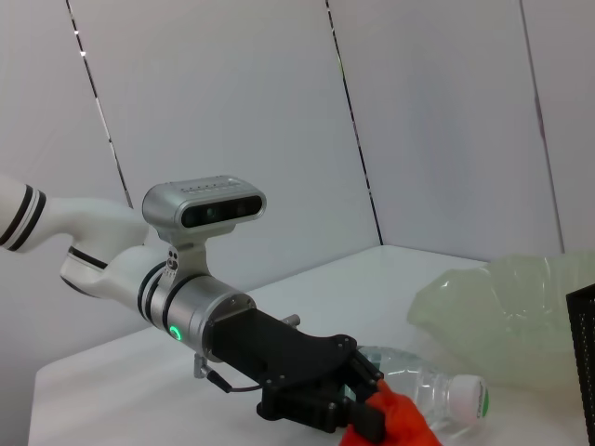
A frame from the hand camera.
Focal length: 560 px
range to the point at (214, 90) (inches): 35
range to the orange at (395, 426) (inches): 14
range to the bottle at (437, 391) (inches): 16
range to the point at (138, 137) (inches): 34
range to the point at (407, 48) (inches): 32
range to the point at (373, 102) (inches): 36
